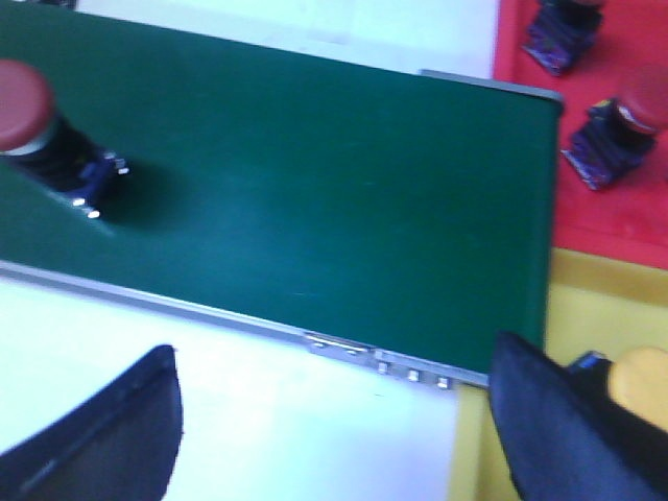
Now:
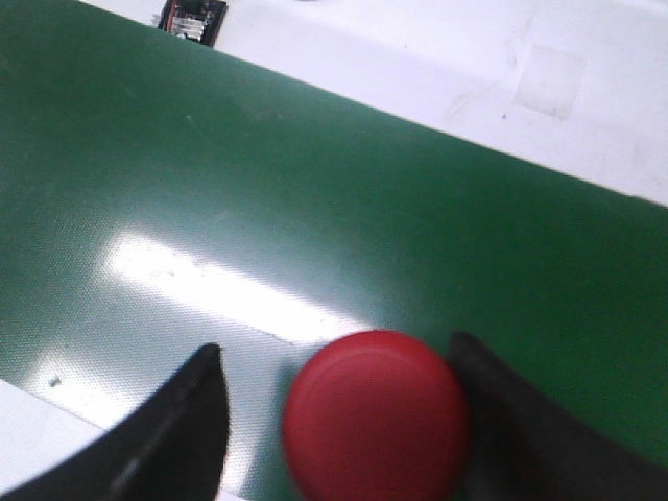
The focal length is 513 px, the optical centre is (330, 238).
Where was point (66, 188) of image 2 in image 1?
out of view
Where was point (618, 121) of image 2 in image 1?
[382, 40]
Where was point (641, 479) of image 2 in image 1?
on the gripper
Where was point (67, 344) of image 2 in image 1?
out of view
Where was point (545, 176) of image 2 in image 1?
[300, 60]
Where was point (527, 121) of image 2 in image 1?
[318, 49]
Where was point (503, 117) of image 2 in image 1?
[301, 48]
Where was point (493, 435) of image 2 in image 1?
on the gripper
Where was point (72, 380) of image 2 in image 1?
out of view
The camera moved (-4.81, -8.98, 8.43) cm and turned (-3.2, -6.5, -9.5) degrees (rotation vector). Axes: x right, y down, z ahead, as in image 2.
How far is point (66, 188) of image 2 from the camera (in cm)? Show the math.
In image 1: out of view, so can't triangulate
Depth ≈ 20.3 cm
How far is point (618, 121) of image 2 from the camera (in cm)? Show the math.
In image 1: (382, 40)
Lens distortion: small
With the camera's turn undone = (382, 40) rotated by (3.2, 6.5, 9.5) degrees = (480, 18)
Disparity in x = 480 - 618 = -138 px
Pixels from centre = 480 - 330 = 150 px
Depth = (focal length × move right - pixels from centre × move ahead) / disparity = (513 × (-4.81) - 150 × 8.43) / (-138) = (-2467.53 - 1264.5) / (-138) = -3732.03 / (-138) = 27.0 cm
